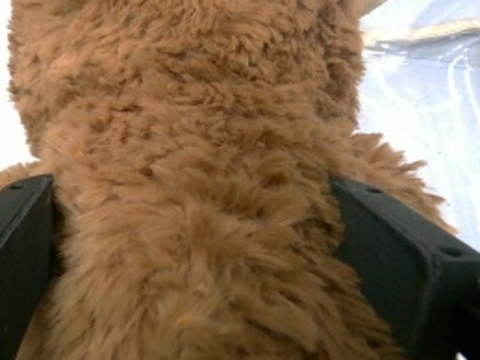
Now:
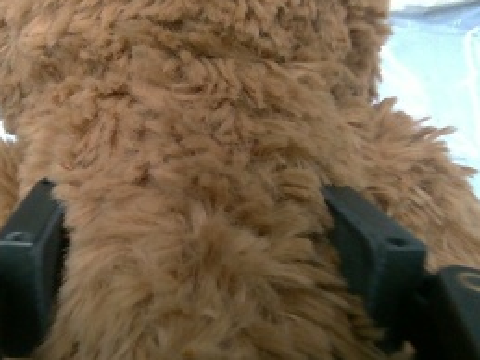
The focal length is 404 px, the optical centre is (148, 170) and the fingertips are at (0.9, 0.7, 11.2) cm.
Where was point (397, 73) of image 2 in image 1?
[382, 102]
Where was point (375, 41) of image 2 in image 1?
[350, 74]
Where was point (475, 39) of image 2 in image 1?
[459, 71]
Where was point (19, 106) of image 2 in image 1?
[44, 128]
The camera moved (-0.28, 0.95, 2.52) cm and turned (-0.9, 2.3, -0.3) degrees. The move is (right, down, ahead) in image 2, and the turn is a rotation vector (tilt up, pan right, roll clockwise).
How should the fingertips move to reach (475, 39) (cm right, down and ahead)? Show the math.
Match in image 1: (459, 71)
Lens distortion: small
Without the rotation = (459, 71) rotated by (0.9, -2.3, 0.3) degrees = (436, 69)
Disparity in x = 436 - 475 = -39 px
Pixels from centre = 436 - 148 = 288 px
Depth = (focal length * move right - pixels from centre * move ahead) / disparity = (404 * (-0.28) - 288 * 2.52) / (-39) = (-113.12 - 725.76) / (-39) = -838.88 / (-39) = 21.5 cm
Right of the camera ≈ 17.6 cm
Down from the camera ≈ -7.0 cm
Offset = (right, down, depth) - fingertips = (17.6, -7.0, 21.5) - (0.9, 0.7, 11.2) = (16.7, -7.7, 10.3) cm
Is that point where the fingertips would close? no
